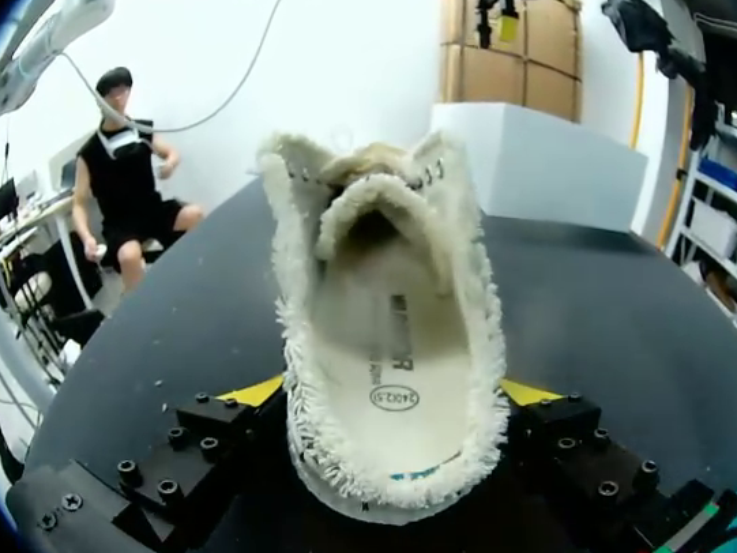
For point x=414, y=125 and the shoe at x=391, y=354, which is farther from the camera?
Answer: Point x=414, y=125
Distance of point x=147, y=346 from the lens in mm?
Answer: About 137 millimeters
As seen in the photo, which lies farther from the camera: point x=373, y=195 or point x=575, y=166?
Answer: Point x=575, y=166
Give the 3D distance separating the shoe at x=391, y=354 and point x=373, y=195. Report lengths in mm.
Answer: About 65 millimeters
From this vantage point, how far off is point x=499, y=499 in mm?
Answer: About 76 millimeters
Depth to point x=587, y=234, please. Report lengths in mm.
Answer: About 303 millimeters
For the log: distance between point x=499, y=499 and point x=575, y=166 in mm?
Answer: About 383 millimeters
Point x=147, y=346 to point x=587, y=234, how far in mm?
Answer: About 473 millimeters
